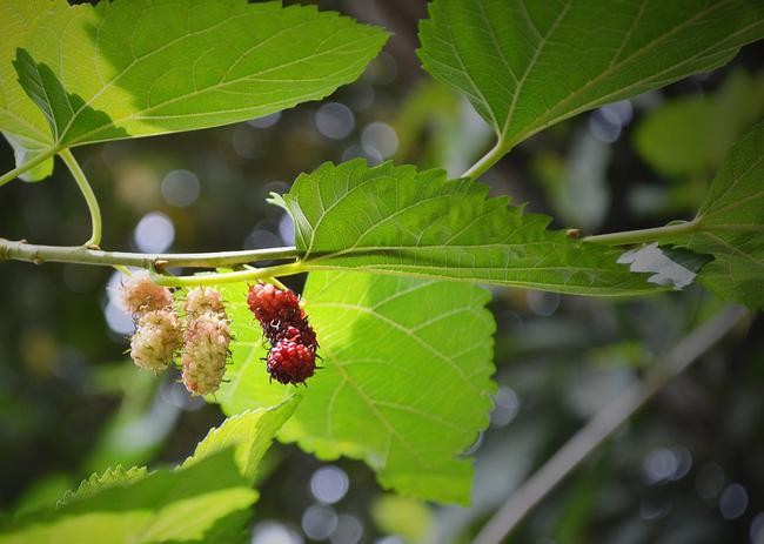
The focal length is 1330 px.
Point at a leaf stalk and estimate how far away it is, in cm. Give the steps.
Location: (487, 161)
Opposite edges: (462, 176), (506, 145)
Span in pixels = √((506 − 462)² + (176 − 145)²) = 54 px
True span ≈ 1.2 cm
Depth = focal length × true span ÷ span in pixels = 1330 × 1.2 ÷ 54 = 29.6 cm
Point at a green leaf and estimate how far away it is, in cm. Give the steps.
Location: (442, 234)
Opposite edges: (276, 195), (654, 287)
Span in pixels = √((654 − 276)² + (287 − 195)²) = 389 px
True span ≈ 8.0 cm
Depth = focal length × true span ÷ span in pixels = 1330 × 8.0 ÷ 389 = 27.4 cm
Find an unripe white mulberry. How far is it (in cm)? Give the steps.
Location: (206, 353)
Opposite edges: (199, 394), (212, 313)
Span in pixels = √((212 − 199)² + (394 − 313)²) = 82 px
True span ≈ 1.8 cm
Depth = focal length × true span ÷ span in pixels = 1330 × 1.8 ÷ 82 = 29.2 cm
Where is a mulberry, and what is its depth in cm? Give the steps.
Location: (285, 333)
Opposite edges: (266, 283), (302, 382)
Span in pixels = √((302 − 266)² + (382 − 283)²) = 105 px
True span ≈ 2.3 cm
Depth = focal length × true span ÷ span in pixels = 1330 × 2.3 ÷ 105 = 29.1 cm
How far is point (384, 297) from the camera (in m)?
0.329
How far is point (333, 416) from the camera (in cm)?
35.3
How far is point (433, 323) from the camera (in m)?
0.337
